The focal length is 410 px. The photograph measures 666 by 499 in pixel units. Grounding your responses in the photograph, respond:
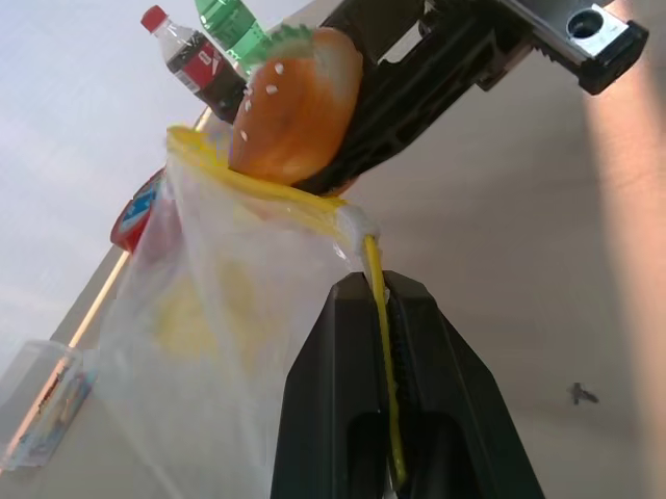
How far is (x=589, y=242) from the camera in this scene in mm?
176

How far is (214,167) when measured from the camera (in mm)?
136

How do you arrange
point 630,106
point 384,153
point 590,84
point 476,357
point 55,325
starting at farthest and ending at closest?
point 55,325, point 630,106, point 384,153, point 590,84, point 476,357

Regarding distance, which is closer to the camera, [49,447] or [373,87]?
[373,87]

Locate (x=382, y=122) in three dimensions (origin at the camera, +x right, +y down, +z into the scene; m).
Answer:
(0.014, -0.038, 0.119)

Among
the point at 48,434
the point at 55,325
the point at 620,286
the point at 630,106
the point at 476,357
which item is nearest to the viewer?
the point at 476,357

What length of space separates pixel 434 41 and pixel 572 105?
0.499ft

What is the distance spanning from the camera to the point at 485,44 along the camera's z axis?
111 millimetres

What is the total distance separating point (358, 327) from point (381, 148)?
2.76 inches

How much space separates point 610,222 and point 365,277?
5.50 inches

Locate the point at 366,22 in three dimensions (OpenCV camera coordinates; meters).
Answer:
(0.009, -0.068, 0.120)

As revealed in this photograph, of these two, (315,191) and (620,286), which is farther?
(620,286)

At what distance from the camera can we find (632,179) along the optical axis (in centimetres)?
17.9

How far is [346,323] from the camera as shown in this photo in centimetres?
7.2

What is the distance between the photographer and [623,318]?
0.15 meters

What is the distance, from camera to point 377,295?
0.08m

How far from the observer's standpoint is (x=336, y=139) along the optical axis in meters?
0.12

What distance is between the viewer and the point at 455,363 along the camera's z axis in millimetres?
66

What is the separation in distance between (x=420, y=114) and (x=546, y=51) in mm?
35

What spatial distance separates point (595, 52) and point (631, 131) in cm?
12.8

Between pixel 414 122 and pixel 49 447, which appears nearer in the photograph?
pixel 414 122

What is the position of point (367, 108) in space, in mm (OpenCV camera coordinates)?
(9, -42, 118)

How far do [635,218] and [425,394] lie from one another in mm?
159
